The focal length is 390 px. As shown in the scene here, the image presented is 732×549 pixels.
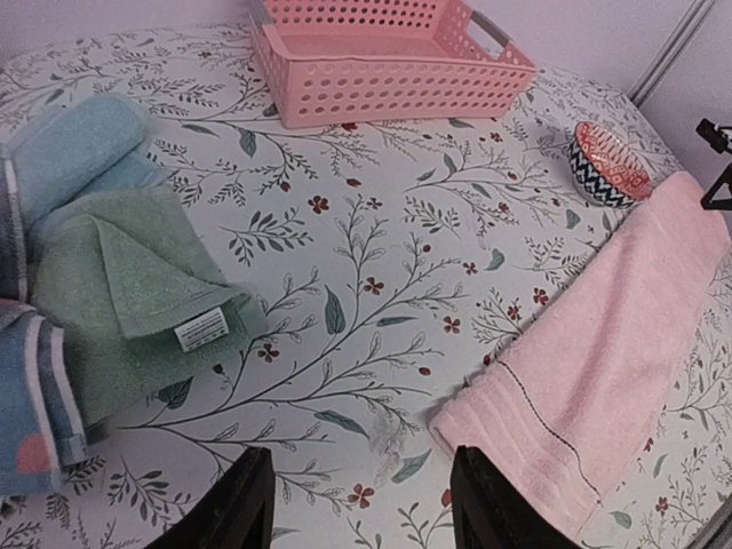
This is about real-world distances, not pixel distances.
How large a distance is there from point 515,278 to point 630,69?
26.87 inches

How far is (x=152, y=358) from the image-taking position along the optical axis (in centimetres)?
19.4

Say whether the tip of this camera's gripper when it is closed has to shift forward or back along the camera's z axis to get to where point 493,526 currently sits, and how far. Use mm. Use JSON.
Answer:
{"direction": "back", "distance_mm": 28}

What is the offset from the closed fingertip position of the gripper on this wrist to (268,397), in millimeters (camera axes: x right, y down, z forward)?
(-56, 24, 125)

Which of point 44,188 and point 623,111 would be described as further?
point 623,111

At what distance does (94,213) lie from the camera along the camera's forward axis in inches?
7.98

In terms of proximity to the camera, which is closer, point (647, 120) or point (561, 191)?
point (561, 191)

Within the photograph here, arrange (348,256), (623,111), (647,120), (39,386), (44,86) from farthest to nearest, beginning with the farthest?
(647,120)
(623,111)
(44,86)
(348,256)
(39,386)

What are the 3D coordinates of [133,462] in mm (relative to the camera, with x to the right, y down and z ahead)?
(-131, 111, 178)

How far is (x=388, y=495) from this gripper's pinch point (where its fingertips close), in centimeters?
13.7

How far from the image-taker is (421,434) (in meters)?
0.23

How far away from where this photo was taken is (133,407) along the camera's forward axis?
0.19 m

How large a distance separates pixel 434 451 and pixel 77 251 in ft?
0.82

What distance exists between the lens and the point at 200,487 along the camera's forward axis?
0.596 ft

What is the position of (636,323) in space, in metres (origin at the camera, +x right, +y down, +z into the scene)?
(0.271, 0.053, 0.318)

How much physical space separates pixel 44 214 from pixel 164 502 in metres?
0.20

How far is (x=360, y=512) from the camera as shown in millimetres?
194

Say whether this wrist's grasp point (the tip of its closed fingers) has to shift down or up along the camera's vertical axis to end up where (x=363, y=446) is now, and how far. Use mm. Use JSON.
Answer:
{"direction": "down", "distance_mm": 54}

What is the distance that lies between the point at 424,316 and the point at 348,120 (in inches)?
7.86

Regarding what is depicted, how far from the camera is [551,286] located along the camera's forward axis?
1.028ft

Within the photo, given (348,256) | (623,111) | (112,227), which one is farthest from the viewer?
(623,111)

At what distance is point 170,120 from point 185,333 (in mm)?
220

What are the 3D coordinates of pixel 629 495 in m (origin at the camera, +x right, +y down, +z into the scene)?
(0.215, 0.183, 0.226)

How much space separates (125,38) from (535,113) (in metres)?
0.55

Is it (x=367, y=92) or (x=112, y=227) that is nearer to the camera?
(x=112, y=227)

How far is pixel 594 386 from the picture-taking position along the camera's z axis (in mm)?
261

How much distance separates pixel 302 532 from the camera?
18.2cm
